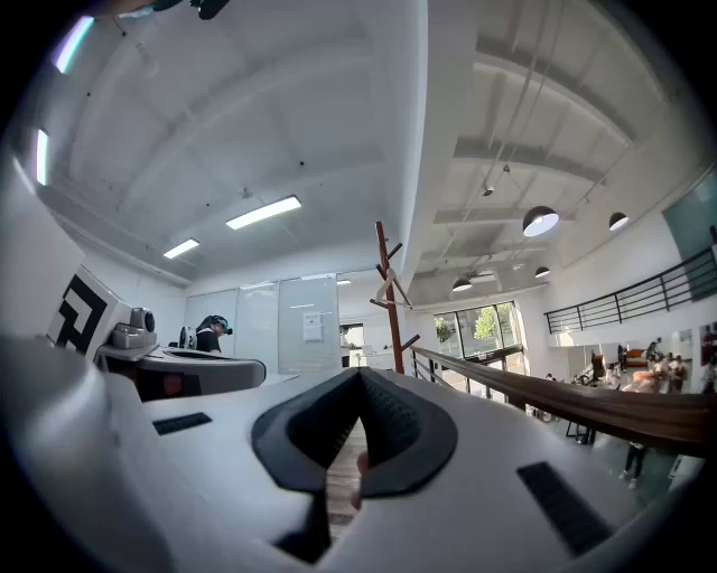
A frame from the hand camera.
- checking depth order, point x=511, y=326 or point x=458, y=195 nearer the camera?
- point x=458, y=195
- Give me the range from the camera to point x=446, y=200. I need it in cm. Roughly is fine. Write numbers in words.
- two hundred ninety-seven centimetres
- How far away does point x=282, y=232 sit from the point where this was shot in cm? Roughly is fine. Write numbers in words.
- three hundred twenty-two centimetres
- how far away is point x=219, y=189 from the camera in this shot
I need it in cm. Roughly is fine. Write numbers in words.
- two hundred twenty-eight centimetres
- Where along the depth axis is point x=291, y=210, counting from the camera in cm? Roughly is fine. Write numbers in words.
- two hundred ninety-five centimetres
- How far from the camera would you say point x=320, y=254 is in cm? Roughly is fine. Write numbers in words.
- three hundred nineteen centimetres
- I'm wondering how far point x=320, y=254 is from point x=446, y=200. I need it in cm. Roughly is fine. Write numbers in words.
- two hundred seventy-two centimetres
